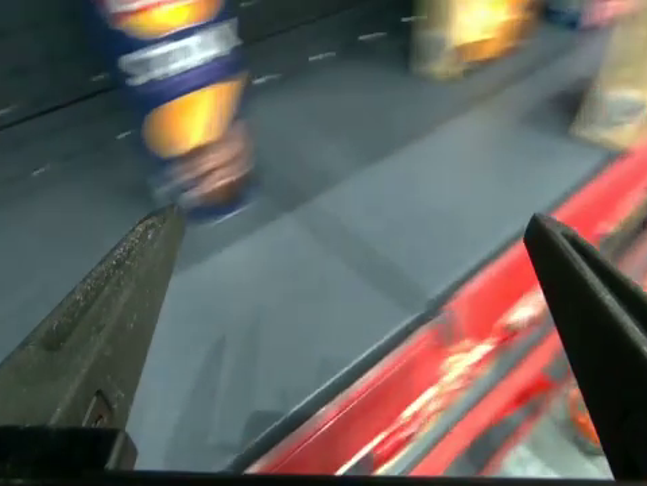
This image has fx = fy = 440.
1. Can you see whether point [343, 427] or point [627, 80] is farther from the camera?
point [627, 80]
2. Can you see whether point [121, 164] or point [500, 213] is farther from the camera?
point [121, 164]
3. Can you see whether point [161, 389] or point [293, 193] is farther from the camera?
point [293, 193]
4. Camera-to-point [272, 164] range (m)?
around 0.369 m
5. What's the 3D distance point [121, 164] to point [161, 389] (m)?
around 0.215 m
